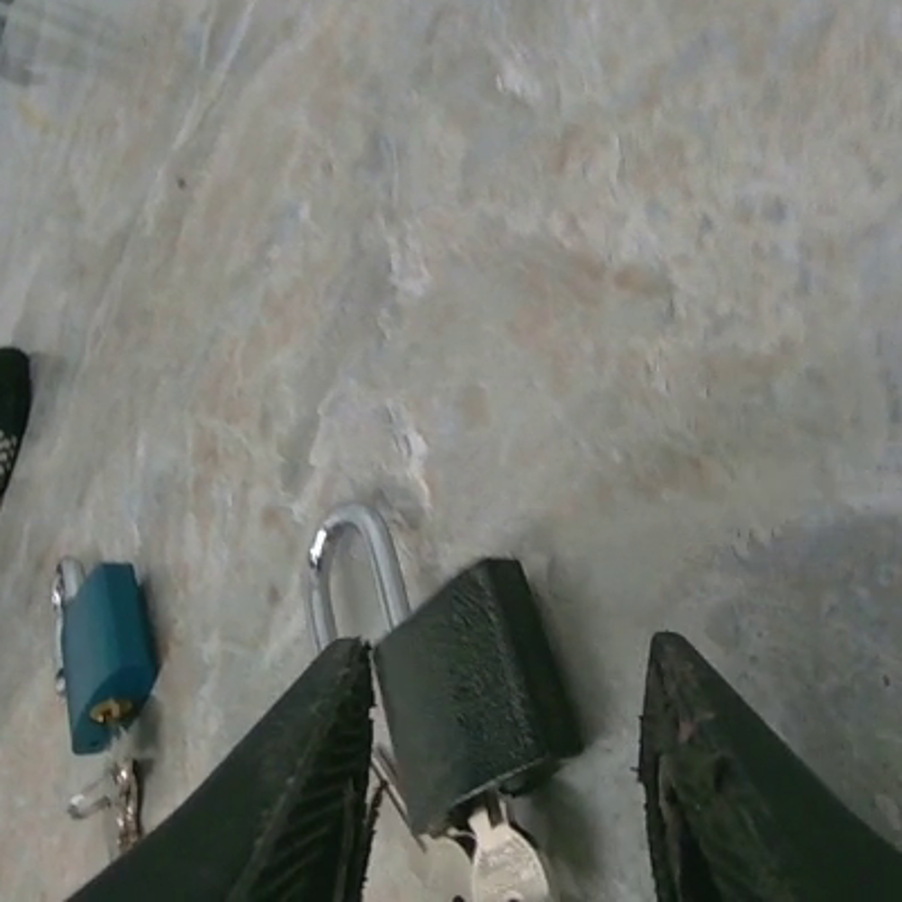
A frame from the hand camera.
Going by the hand-eye camera, the hand must shift toward the silver key at x=489, y=862 down.
For pointing at the black padlock at x=477, y=687, the required shift in the wrist image is down.
Along the tool axis, the silver key at x=489, y=862 sits beyond the tool tip by 0.6 cm.
The sideways correction needed to align the end effector with the black padlock at x=477, y=687 is 0.4 cm to the left.
Taken left-right from the claw, the silver key at x=489, y=862 is located 0.2 cm to the left.
